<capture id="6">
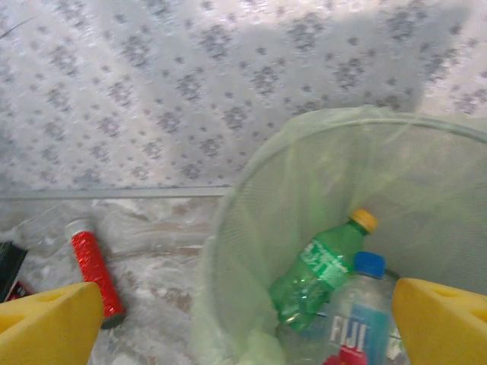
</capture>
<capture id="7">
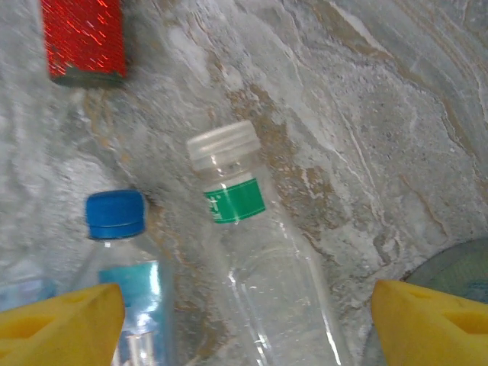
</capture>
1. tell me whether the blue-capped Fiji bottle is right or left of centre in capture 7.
Left.
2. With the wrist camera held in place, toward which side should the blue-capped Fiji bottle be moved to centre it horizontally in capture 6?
Left.
